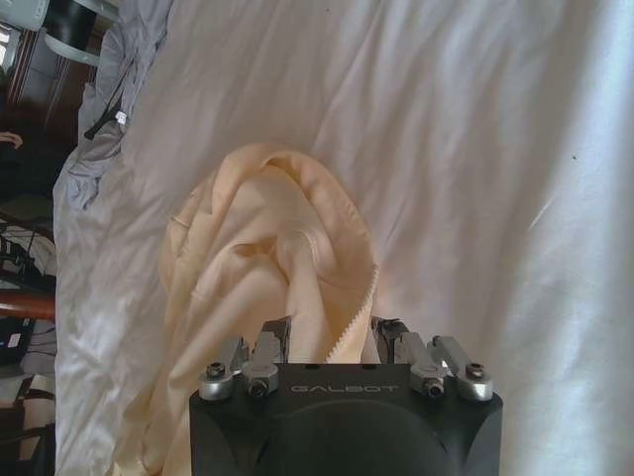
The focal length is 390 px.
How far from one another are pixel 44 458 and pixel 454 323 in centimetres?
390.4

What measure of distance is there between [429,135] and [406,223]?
61 mm

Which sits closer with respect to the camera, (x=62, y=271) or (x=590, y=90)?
(x=590, y=90)

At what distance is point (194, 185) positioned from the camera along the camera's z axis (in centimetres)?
56.1

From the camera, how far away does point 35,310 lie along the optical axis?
4.307 ft

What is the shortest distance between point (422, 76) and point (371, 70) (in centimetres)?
5.3

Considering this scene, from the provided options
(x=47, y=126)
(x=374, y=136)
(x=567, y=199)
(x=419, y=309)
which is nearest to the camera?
(x=567, y=199)

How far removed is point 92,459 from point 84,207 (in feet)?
2.136

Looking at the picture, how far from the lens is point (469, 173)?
230 mm

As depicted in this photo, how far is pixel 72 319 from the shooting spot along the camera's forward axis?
2.701 ft

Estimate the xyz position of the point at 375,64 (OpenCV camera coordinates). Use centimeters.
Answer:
(5.1, -14.1, 31.0)

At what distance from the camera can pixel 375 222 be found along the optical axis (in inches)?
11.11

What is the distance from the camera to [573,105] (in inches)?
7.51

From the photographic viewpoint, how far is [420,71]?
27.6cm

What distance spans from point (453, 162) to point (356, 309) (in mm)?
114

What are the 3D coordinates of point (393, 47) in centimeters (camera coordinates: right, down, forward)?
(6.3, -15.0, 29.9)

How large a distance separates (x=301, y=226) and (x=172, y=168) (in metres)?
0.396

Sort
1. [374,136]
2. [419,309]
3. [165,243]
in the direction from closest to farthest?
[419,309] < [374,136] < [165,243]

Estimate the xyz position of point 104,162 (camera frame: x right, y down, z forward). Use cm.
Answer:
(-50.2, -19.0, 93.1)

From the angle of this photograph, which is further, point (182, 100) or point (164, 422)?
point (182, 100)

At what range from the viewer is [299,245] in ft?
0.978

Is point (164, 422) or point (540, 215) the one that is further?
point (164, 422)

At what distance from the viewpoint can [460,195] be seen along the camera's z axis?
0.761 feet
